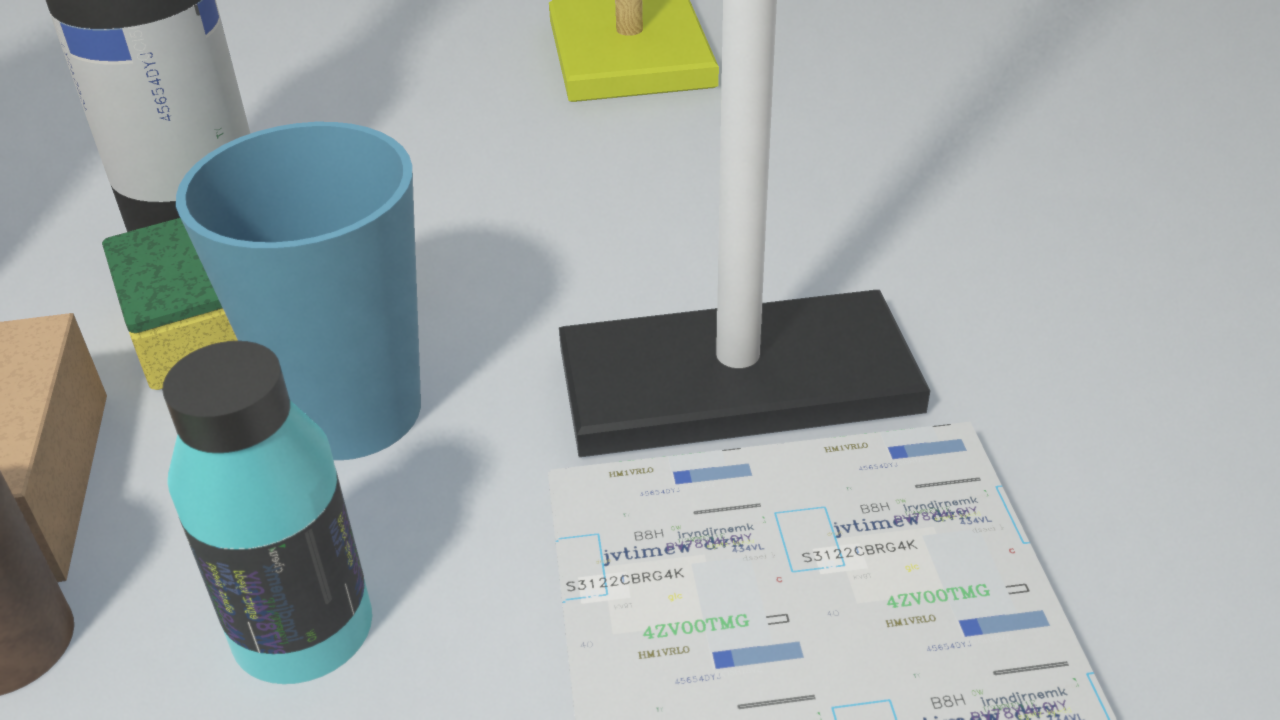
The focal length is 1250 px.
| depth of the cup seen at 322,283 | 388 mm |
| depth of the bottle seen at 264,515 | 331 mm |
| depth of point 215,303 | 467 mm |
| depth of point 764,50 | 378 mm |
